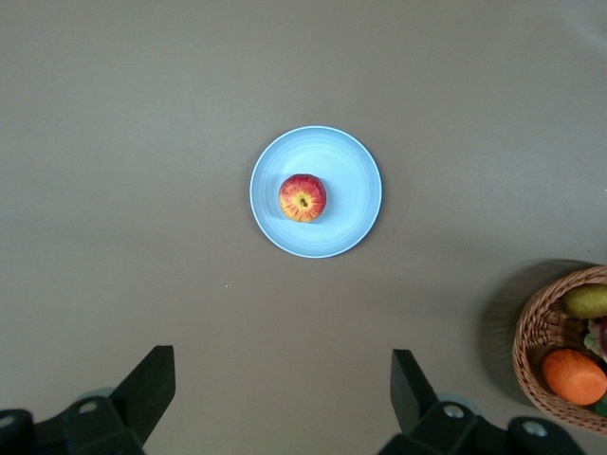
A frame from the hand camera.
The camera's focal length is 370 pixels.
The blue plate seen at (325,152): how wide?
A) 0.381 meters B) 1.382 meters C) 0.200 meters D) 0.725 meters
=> C
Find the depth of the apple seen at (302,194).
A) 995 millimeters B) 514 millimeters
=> B
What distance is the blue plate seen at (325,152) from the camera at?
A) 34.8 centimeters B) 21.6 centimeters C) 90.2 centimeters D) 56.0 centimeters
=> D
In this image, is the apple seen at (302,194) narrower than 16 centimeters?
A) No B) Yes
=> B
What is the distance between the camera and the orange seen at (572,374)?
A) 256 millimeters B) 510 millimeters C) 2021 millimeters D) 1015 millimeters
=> B
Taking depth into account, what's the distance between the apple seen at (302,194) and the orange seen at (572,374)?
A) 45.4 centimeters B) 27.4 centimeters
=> A
